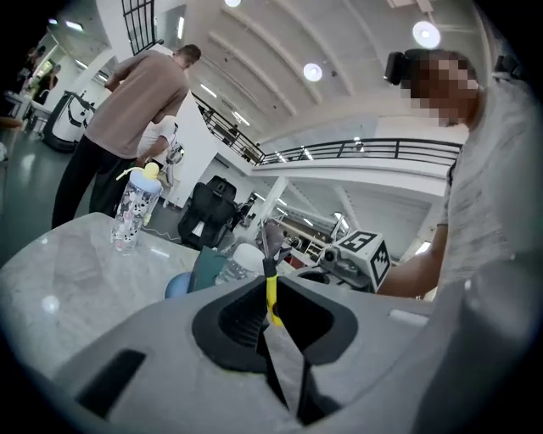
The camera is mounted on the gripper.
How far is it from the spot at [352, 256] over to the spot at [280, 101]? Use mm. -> approx. 6518 mm
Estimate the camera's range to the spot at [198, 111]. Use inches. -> approx. 104.1 in
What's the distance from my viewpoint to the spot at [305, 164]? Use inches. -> approx. 122.0 in
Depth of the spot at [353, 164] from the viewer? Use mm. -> approx. 2083 mm
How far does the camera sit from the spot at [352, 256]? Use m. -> approx. 0.168 m
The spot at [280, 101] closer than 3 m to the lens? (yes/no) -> no
